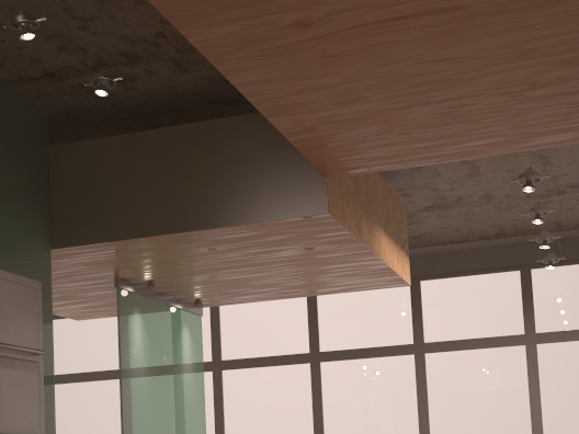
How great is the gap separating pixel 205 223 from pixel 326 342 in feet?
14.6

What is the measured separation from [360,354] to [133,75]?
4.74m

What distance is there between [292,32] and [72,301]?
3.99m

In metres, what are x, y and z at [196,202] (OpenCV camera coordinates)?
(-0.48, -0.07, 5.08)

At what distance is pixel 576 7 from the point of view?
3.23 metres

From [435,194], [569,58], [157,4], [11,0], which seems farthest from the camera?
[435,194]

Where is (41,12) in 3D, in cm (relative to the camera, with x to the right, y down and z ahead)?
(-108, -87, 442)

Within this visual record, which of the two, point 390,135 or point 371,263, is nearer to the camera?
point 390,135

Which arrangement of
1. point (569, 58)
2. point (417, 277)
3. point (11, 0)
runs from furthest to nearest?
point (417, 277) > point (11, 0) > point (569, 58)

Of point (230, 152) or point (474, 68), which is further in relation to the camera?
point (230, 152)

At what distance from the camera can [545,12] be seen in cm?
326

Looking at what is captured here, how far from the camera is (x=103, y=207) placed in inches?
207

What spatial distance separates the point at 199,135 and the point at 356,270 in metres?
1.57

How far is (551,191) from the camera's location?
24.7 feet

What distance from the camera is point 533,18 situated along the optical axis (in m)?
3.29

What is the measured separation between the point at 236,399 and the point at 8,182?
16.1ft

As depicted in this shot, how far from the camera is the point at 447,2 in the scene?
316cm

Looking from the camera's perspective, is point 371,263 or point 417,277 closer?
point 371,263

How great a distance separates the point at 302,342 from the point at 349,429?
3.18 ft

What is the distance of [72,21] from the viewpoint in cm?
451

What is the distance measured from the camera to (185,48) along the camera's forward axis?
4.83 metres

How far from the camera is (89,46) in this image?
4.76 meters

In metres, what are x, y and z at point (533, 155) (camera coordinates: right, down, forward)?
(1.64, -0.41, 6.65)
